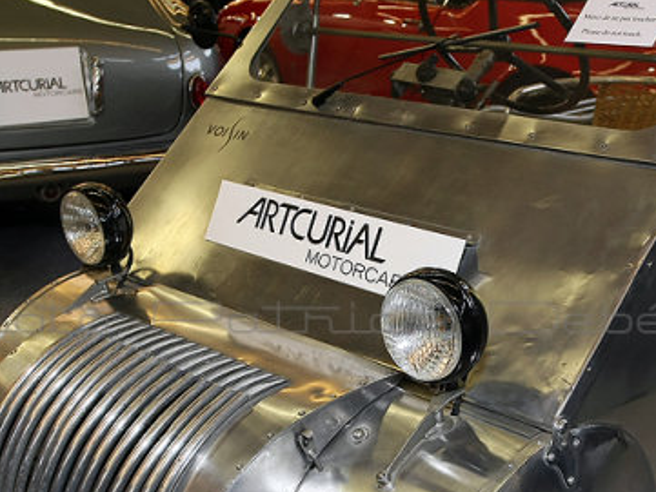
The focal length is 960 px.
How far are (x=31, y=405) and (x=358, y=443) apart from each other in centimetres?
62

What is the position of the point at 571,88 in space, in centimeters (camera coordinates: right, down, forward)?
(62, -40, 240)

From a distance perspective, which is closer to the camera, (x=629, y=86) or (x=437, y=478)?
(x=437, y=478)

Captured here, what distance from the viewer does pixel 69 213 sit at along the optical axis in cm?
215

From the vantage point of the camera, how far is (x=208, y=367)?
1.64 metres

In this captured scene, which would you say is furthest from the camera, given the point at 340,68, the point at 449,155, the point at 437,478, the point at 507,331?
the point at 340,68

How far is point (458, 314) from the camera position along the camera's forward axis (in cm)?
140

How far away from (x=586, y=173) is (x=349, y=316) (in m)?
0.52

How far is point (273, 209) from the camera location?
6.80 feet

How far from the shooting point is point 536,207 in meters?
1.75

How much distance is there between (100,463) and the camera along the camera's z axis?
5.17 ft

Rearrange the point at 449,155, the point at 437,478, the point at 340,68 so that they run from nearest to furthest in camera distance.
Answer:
the point at 437,478 → the point at 449,155 → the point at 340,68

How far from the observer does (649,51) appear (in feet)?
6.59

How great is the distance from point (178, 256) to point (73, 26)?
7.92 ft

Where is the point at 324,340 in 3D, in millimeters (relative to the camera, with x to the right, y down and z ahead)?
(-5, 182, 1833)

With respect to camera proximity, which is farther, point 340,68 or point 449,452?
point 340,68

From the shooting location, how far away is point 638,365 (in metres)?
1.60

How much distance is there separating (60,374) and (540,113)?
1.30m

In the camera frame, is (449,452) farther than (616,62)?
No

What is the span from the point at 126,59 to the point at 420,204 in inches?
103

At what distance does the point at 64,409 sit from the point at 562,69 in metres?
1.44

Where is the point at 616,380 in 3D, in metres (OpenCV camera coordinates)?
(0.49, 0.23, 1.56)

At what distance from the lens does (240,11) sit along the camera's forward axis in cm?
635
